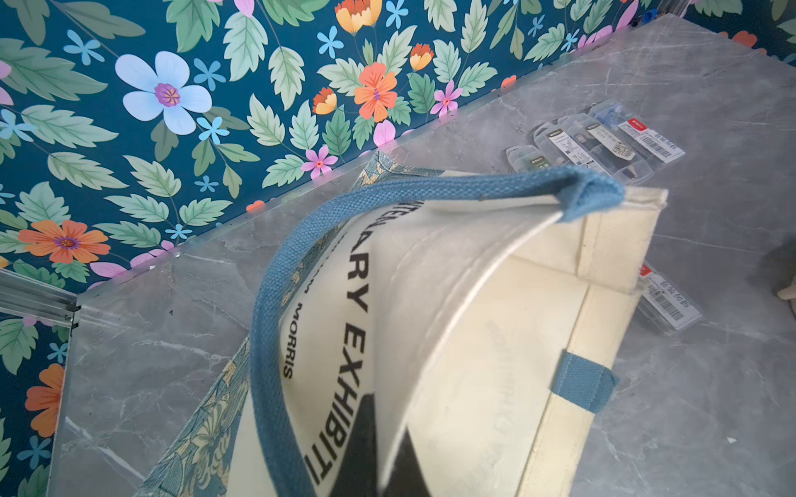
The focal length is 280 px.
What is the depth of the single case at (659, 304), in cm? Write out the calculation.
Actual span ≈ 4.9 cm
Opposite edges: (647, 319), (675, 287)
Apparent span = √((675 − 647)² + (319 − 287)²) = 43 px
Distance from the camera = focal length × actual span ÷ apparent span = 280 × 4.9 ÷ 43 = 31.9 cm
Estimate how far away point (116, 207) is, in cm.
39.3
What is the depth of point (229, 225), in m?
0.469
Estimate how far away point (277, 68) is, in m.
0.355
